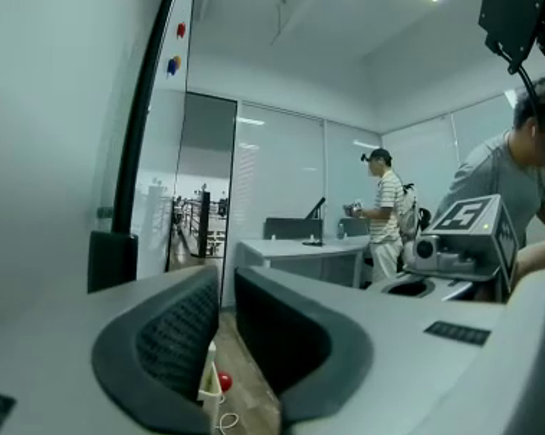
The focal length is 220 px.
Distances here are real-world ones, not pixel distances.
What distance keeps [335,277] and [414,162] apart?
1740 mm

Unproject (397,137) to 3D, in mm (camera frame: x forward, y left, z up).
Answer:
(2736, -1756, 1006)

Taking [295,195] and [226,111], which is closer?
[295,195]

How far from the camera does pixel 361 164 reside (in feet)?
9.145

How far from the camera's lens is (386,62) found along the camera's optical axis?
2.503 m

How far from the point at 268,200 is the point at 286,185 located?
0.267 metres

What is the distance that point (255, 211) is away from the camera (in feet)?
7.335

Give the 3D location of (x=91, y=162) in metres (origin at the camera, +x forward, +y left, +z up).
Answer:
(0.913, 0.994, 0.256)

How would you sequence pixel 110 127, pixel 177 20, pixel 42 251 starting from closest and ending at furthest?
1. pixel 177 20
2. pixel 42 251
3. pixel 110 127

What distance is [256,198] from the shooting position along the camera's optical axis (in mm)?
2224

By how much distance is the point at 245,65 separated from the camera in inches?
78.14

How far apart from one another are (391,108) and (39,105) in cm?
354.0

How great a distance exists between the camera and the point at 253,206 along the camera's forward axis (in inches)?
87.41

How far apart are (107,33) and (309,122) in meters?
2.193

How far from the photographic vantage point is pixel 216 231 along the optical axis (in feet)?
11.982

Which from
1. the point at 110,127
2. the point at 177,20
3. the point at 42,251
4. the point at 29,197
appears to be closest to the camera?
the point at 177,20

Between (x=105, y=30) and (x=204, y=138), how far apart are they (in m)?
2.604

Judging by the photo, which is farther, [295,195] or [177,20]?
[295,195]

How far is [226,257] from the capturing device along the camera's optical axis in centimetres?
216.6

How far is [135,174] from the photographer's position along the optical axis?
161 mm

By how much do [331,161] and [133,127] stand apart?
262.5 cm

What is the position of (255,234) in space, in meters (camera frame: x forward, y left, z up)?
(2.265, 0.173, -0.179)

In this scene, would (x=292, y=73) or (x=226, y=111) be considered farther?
(x=226, y=111)
